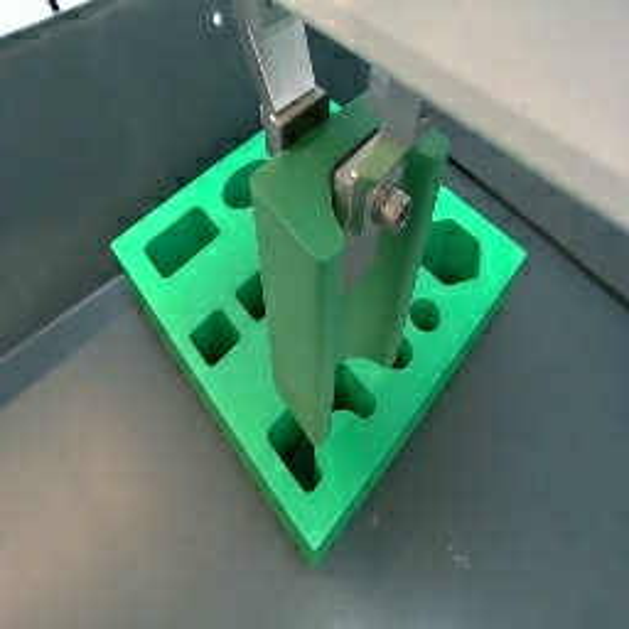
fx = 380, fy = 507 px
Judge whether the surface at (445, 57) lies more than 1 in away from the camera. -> yep
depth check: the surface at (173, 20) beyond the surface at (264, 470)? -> yep
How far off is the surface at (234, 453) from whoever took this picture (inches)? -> 10.9
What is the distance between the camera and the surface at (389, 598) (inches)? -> 9.3
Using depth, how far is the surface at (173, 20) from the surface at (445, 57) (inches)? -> 12.0
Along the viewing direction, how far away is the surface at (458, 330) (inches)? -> 10.3
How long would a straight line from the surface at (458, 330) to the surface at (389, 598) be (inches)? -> 5.4
